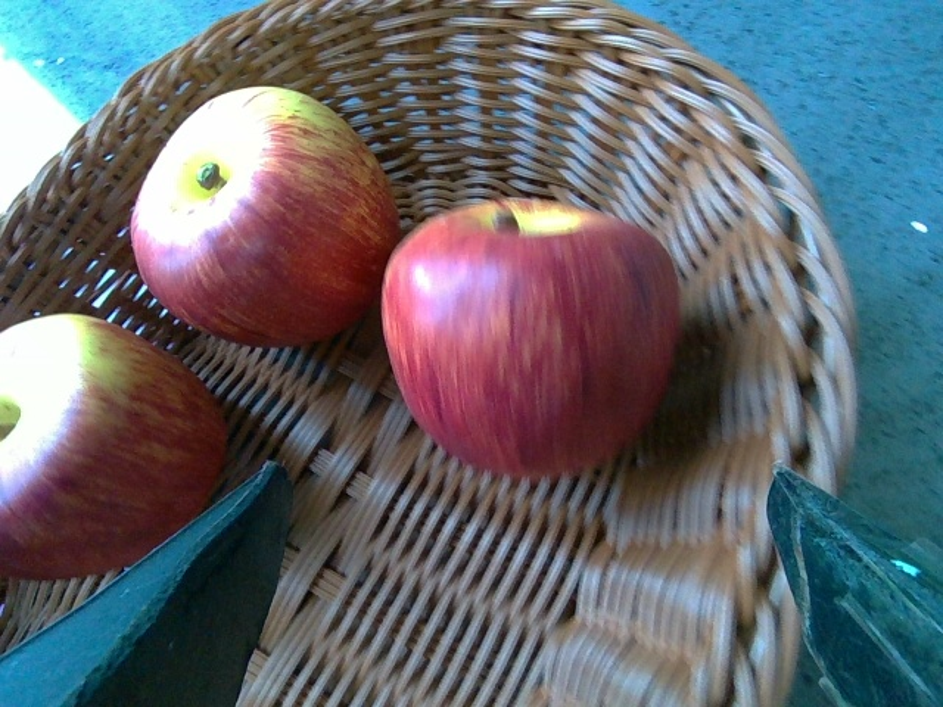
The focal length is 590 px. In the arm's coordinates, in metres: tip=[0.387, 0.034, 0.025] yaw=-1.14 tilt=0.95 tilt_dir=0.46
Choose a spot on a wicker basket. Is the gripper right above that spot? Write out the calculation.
Wicker basket: at (444, 582)
Spot straight below the gripper: (505, 544)
Offset right in the image ≈ -0.018 m
Offset up in the image ≈ -0.010 m
Image right, in the arm's axes = (cos(yaw), sin(yaw)) = (cos(-1.14), sin(-1.14)) = (0.418, -0.909)
Image up, in the arm's axes = (-sin(yaw), cos(yaw)) = (0.909, 0.418)
Move = offset right × image right + offset up × image up = -0.018 × (0.418, -0.909) + (-0.010) × (0.909, 0.418) = (-0.017, 0.012) m
New position = tip + move = (0.387, 0.034) + (-0.017, 0.012) = (0.370, 0.046) m
Length of the move = √((-0.017)² + 0.012²) = 0.021 m
Lined up (within 0.02 m)? 0.021 ≥ 0.02, so no
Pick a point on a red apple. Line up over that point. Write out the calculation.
Red apple: at (532, 310)
Spot straight below the gripper: (505, 544)
Offset right in the image ≈ 0.002 m
Offset up in the image ≈ 0.036 m
Image right, in the arm's axes = (cos(yaw), sin(yaw)) = (cos(-1.14), sin(-1.14)) = (0.418, -0.909)
Image up, in the arm's axes = (-sin(yaw), cos(yaw)) = (0.909, 0.418)
Move = offset right × image right + offset up × image up = 0.002 × (0.418, -0.909) + 0.036 × (0.909, 0.418) = (0.034, 0.013) m
New position = tip + move = (0.387, 0.034) + (0.034, 0.013) = (0.421, 0.047) m
Length of the move = √(0.034² + 0.013²) = 0.036 m
Lined up before moving (within 0.02 m)? 0.036 ≥ 0.02, so no
